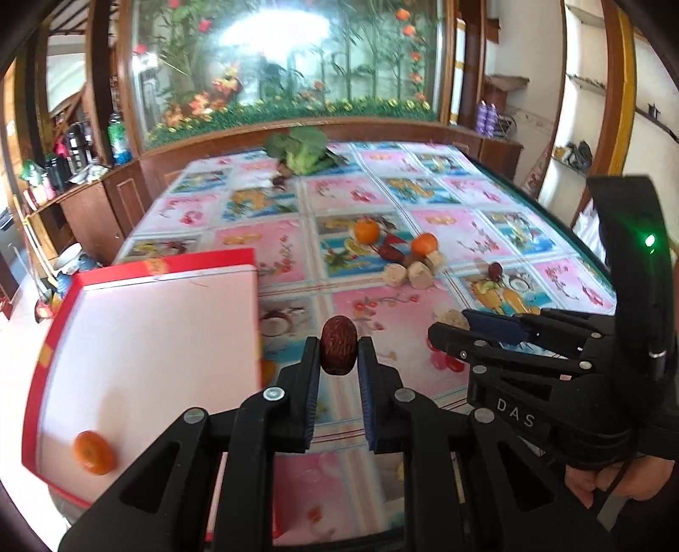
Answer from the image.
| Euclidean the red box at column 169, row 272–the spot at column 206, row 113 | 1.203 m. |
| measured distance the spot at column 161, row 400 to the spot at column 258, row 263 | 0.179 m. |
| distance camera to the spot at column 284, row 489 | 0.122 m. |
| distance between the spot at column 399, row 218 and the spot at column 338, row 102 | 1.155 m. |
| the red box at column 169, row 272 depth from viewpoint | 0.246 m. |
